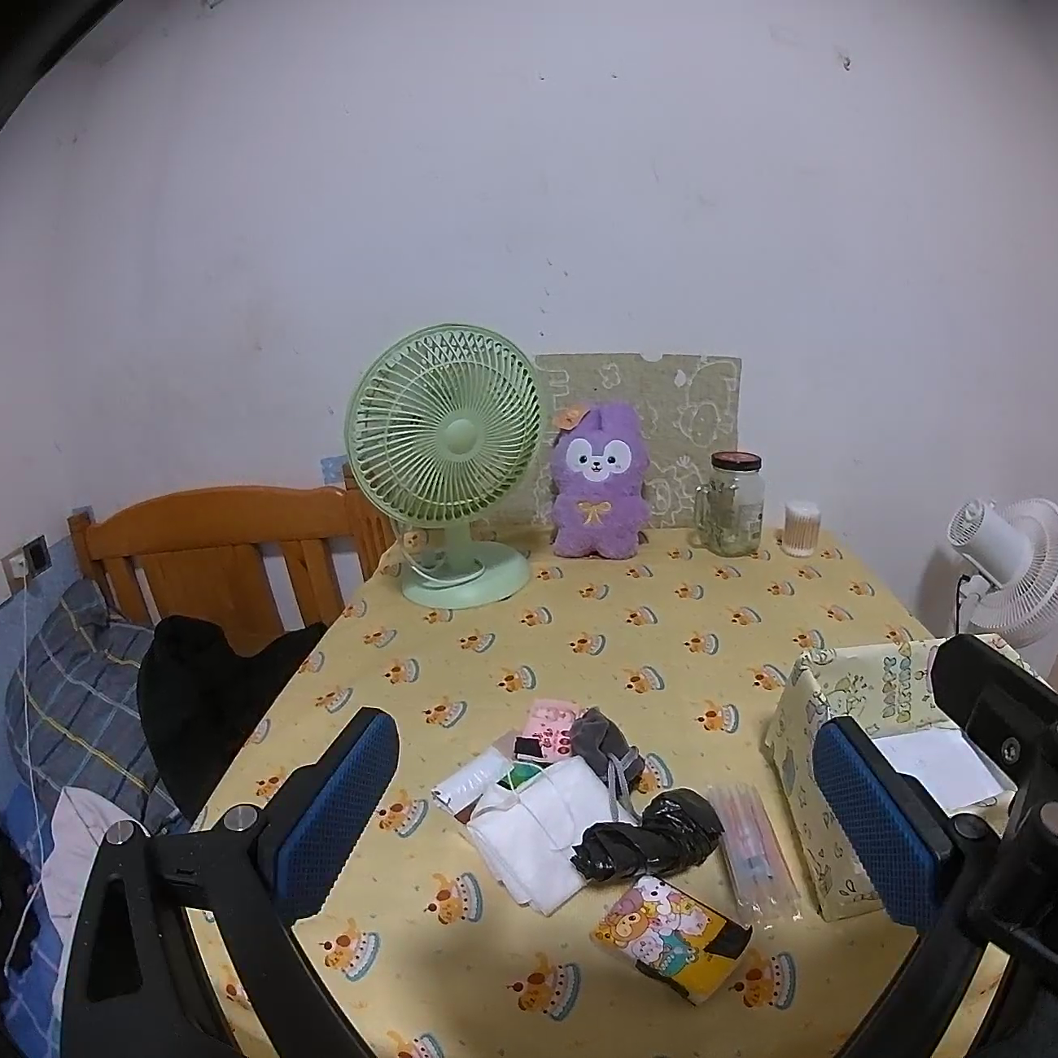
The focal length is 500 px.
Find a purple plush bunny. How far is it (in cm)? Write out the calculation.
Location: (600, 456)
Edges: (599, 405), (601, 556)
Size in the image = sqrt((601 - 599)^2 + (556 - 405)^2) = 151 px
True size: about 22.5 cm
Distance from the camera = focal length * true size / size in the image = 500 * 22.5 / 151 = 74.5 cm
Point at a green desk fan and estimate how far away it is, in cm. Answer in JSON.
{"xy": [442, 427], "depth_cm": 45.9}
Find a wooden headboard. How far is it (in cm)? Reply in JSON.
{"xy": [193, 545], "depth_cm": 75.1}
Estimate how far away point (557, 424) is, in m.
0.727
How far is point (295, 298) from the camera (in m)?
0.619
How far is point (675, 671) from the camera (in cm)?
47.0
